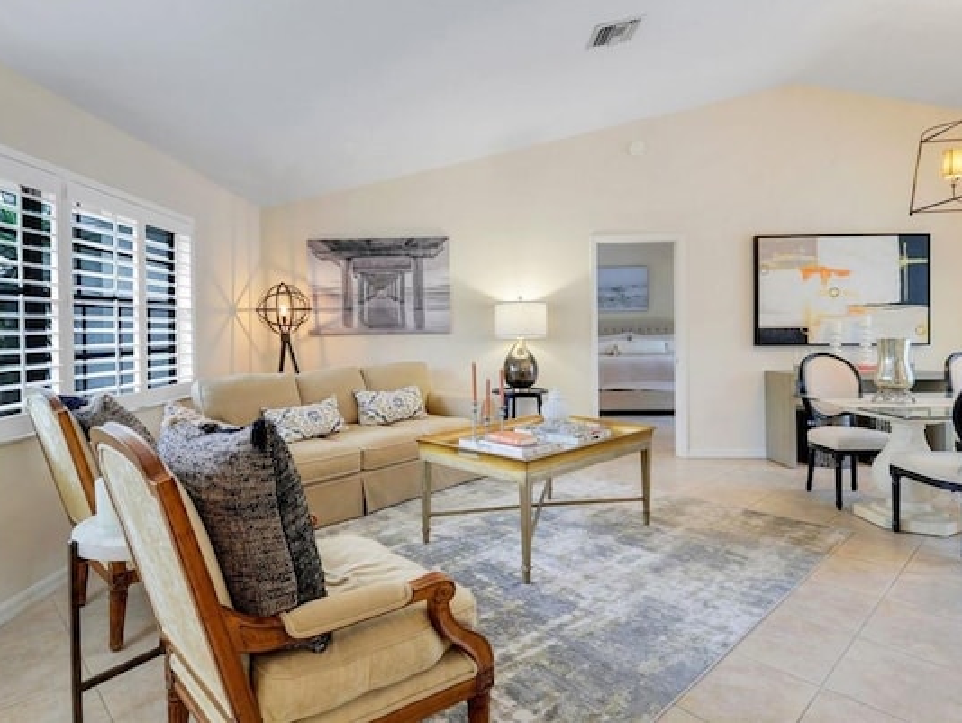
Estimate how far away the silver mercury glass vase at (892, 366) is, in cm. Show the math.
Edges: (898, 337), (894, 401)
Physical size: about 39.3 cm
Size in pixels = sqrt((898 - 894)^2 + (401 - 337)^2) = 64 px
Focal length: about 570 px
Distance = focal length * physical size / size in pixels = 570 * 39.3 / 64 = 350.0 cm
